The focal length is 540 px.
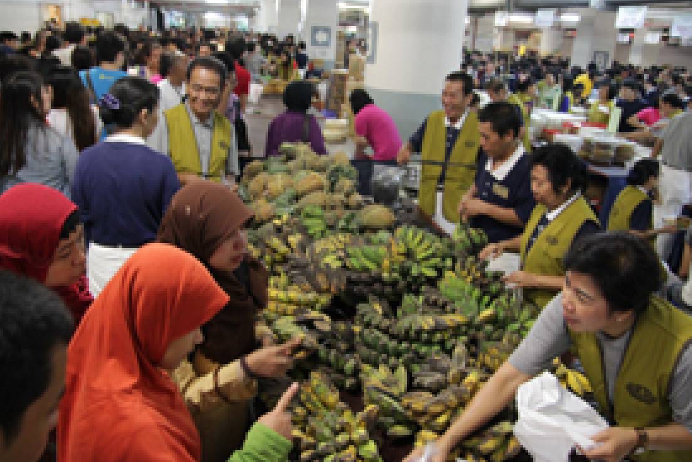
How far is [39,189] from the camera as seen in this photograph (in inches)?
68.2

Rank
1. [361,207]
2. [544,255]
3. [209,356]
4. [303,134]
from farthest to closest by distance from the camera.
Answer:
[303,134], [361,207], [544,255], [209,356]

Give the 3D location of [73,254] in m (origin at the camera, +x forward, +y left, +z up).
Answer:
(1.78, 0.90, -0.08)

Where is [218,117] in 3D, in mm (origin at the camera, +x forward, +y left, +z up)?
(3454, 814, 723)

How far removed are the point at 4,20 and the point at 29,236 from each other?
1626 cm

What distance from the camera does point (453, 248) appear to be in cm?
276

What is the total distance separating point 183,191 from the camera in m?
1.83

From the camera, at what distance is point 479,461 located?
1638mm

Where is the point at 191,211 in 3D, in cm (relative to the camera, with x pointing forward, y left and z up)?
(177, 51, 7)

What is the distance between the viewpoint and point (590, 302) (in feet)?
5.10

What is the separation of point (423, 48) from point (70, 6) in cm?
1983

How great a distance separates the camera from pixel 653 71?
700 inches

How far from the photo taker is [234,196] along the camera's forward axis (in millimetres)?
1841

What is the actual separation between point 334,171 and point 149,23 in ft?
136

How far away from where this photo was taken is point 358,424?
1.69 m

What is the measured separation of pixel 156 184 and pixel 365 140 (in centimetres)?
320

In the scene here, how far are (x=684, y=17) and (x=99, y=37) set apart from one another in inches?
701

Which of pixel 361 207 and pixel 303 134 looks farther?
pixel 303 134

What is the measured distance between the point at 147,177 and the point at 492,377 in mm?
1728

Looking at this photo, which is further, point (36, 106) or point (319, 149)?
point (319, 149)

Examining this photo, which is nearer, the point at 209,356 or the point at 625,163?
the point at 209,356

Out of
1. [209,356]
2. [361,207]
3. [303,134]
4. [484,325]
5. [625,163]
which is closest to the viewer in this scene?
[209,356]

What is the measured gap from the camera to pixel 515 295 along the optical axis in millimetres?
2478
